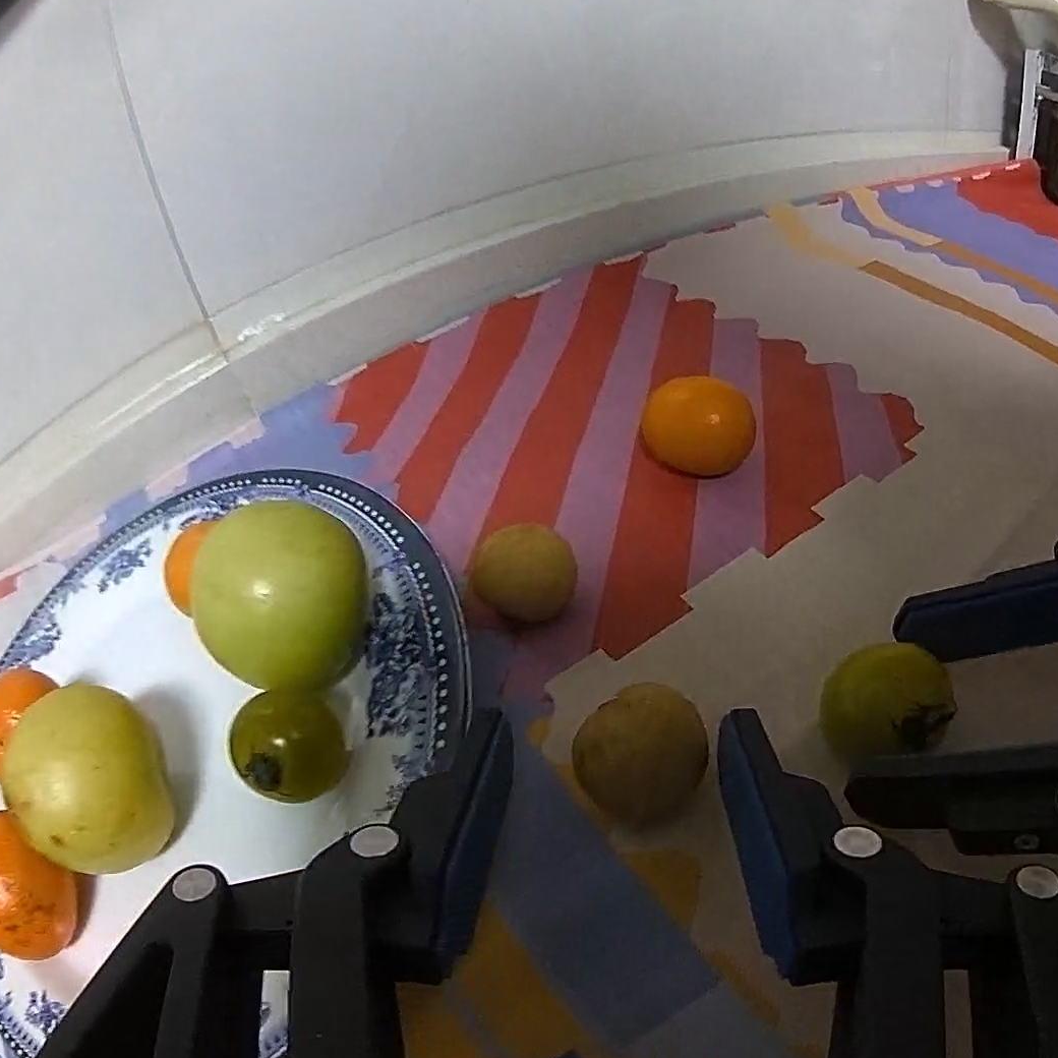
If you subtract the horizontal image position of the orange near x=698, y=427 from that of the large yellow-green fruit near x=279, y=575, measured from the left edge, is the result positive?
no
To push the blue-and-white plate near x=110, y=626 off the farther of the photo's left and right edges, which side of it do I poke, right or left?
left
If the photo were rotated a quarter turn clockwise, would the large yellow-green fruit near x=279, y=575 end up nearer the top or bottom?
top
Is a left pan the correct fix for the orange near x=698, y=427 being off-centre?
no
